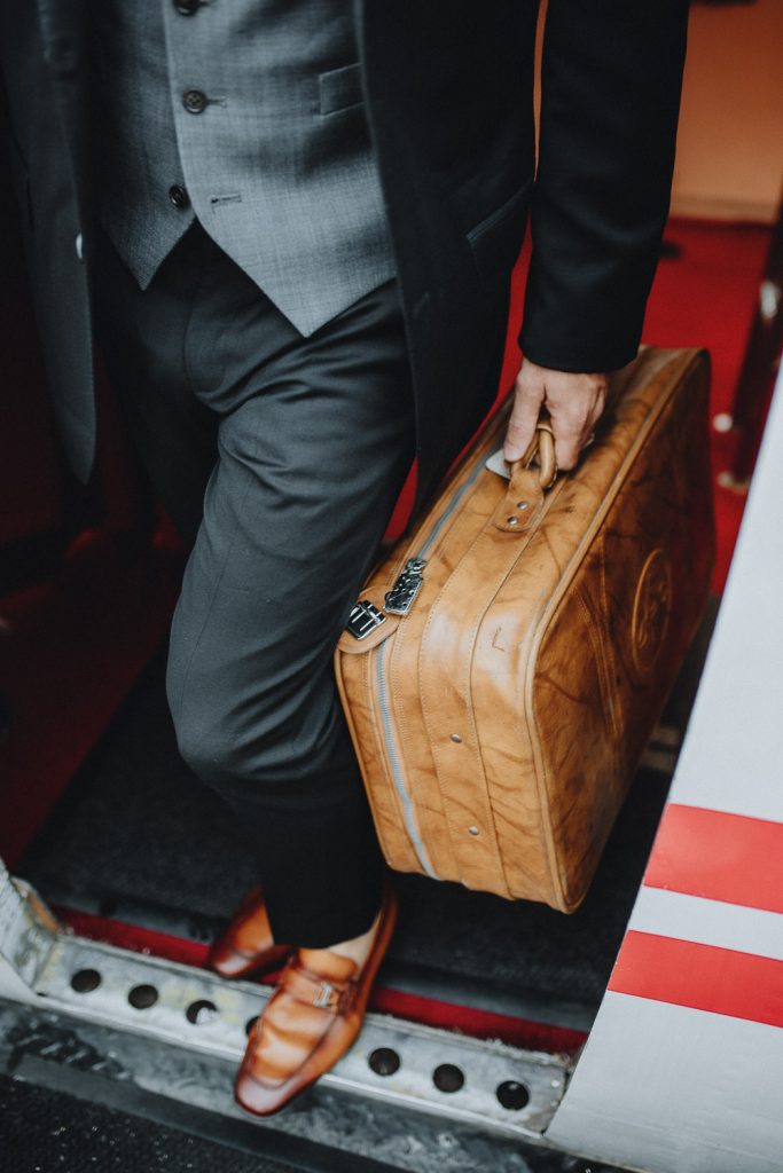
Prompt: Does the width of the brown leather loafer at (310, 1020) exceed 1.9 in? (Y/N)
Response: Y

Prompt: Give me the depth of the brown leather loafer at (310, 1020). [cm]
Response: 140.2 cm

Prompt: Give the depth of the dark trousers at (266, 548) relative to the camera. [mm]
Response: 1168 mm

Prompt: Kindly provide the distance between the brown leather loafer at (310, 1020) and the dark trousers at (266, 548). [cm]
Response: 55.8 cm

